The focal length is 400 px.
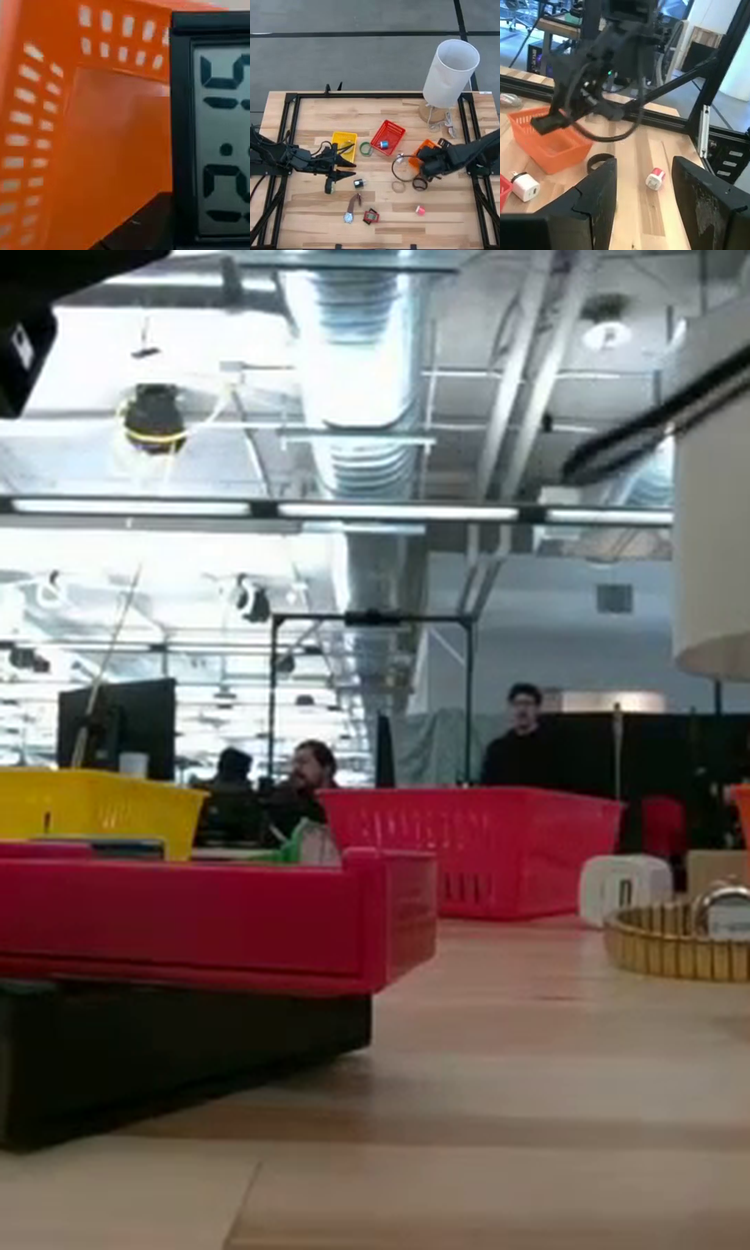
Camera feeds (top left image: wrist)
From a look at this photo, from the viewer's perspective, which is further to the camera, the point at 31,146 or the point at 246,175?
the point at 31,146

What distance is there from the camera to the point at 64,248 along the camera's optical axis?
16.9 cm

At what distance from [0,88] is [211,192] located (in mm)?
63

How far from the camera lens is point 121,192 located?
17.1 cm

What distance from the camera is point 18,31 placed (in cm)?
12.1

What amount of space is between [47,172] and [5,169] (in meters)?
0.039

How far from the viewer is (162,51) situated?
0.148 m

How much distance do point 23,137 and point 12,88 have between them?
0.064 ft

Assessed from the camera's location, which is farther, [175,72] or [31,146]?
[31,146]

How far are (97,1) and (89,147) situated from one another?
6.6cm

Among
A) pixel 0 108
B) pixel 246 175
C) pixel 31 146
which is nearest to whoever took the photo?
pixel 246 175

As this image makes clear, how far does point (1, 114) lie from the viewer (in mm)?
118

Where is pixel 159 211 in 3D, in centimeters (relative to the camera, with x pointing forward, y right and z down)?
(9.2, 0.8, 2.0)

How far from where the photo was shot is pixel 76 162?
0.561ft

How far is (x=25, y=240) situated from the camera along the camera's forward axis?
0.151 metres

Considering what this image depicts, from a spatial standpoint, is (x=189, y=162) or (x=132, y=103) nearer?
(x=189, y=162)

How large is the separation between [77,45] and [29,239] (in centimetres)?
7.3

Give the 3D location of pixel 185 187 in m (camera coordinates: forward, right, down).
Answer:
(0.095, 0.015, 0.015)

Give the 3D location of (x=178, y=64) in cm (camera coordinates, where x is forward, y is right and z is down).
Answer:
(9.6, 1.3, -1.4)

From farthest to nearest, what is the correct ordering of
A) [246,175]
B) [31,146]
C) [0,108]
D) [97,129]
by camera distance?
[97,129]
[31,146]
[0,108]
[246,175]

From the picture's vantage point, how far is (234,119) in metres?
0.092

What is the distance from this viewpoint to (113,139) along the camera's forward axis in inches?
6.78
